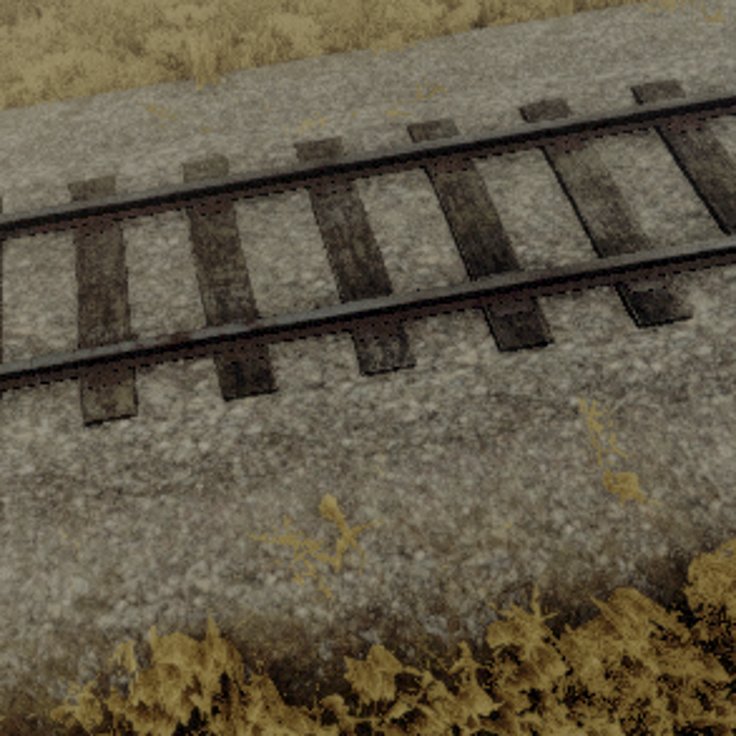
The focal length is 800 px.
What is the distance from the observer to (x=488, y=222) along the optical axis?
681 cm

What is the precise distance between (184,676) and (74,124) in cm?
539

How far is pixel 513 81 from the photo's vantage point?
808 centimetres

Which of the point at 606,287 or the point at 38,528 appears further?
the point at 606,287

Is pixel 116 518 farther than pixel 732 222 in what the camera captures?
No

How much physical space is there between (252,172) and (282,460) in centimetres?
258

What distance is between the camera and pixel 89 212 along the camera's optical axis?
6.55 m

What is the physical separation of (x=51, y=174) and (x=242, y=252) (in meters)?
2.09

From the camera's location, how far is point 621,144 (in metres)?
7.45

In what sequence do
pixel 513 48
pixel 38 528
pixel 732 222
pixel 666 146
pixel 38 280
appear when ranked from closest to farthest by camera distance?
pixel 38 528
pixel 38 280
pixel 732 222
pixel 666 146
pixel 513 48

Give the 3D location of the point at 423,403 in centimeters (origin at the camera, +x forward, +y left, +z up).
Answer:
(596, -35, -25)

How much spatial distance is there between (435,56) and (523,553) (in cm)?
515

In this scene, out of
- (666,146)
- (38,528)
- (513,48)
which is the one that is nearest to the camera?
(38,528)

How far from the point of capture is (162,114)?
767cm

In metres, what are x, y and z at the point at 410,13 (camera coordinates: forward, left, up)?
(8.66, -0.39, 3.77)

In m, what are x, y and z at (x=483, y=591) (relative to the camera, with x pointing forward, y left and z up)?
(5.50, -0.70, -1.45)

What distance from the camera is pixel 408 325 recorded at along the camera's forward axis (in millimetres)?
6281

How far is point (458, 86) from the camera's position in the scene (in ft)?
26.3

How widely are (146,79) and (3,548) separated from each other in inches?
211

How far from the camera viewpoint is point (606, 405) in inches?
242

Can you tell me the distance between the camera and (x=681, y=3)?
8.87 m

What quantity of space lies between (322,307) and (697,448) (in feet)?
9.05

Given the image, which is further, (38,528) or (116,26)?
(116,26)
